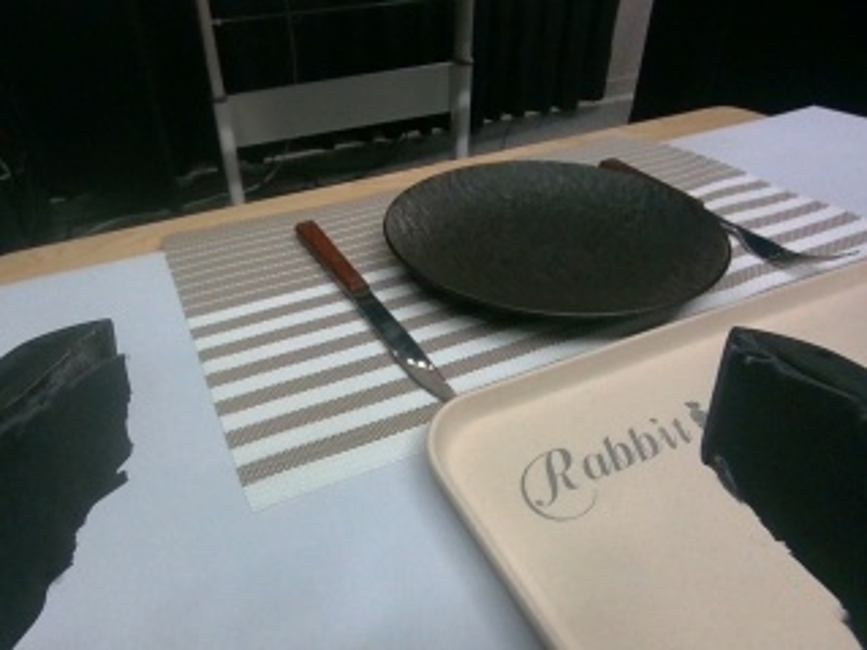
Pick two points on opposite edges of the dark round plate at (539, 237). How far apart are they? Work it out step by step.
Actual size ~ 20.3 cm
Edge pixels: (387, 237), (727, 237)
Size in pixels = 727 - 387 = 340 px
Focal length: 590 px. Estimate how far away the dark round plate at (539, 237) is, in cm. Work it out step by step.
Distance = focal length * actual size / size in pixels = 590 * 20.3 / 340 = 35.2 cm
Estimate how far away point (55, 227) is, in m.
1.936
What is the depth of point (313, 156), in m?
2.286
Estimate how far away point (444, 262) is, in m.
0.363
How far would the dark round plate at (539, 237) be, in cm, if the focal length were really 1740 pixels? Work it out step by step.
Distance = focal length * actual size / size in pixels = 1740 * 20.3 / 340 = 103.9 cm
